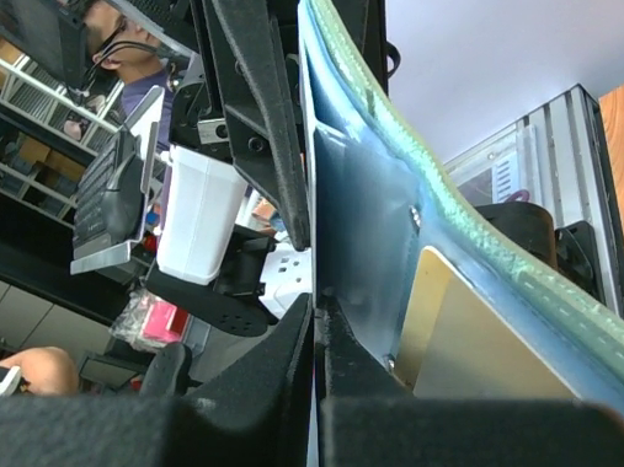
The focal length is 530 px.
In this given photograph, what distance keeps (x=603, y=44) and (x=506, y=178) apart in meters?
0.18

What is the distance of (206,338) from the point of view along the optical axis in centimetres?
335.2

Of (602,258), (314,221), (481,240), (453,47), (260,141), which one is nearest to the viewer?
(481,240)

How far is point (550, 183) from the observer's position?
587 mm

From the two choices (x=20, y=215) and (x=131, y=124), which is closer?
(x=131, y=124)

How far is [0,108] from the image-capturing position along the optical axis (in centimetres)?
406.5

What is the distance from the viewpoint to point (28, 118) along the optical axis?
4.08m

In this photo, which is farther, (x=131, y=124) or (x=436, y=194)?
(x=131, y=124)

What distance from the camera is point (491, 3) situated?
57.4 centimetres

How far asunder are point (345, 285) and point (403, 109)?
0.61 meters

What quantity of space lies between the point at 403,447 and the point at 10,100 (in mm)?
4699

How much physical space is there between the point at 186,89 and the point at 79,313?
13.139ft

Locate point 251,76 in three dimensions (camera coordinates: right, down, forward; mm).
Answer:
(-18, -47, 159)

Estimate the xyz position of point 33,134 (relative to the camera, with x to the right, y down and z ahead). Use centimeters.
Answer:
(-212.6, -75.9, 416.1)

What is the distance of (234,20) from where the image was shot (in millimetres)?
162

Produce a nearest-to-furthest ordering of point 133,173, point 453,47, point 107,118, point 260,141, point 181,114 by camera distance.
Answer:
point 260,141 < point 181,114 < point 133,173 < point 453,47 < point 107,118

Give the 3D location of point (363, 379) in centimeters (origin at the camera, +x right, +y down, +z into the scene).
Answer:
(0.9, 2.4, 8.5)

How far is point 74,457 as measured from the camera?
32 mm

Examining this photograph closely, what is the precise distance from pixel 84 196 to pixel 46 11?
13.68 inches

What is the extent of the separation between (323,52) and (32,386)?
3.956 feet

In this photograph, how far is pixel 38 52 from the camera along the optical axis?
27.95 inches

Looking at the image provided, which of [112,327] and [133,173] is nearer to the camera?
[133,173]

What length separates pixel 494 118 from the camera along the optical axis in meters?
0.70
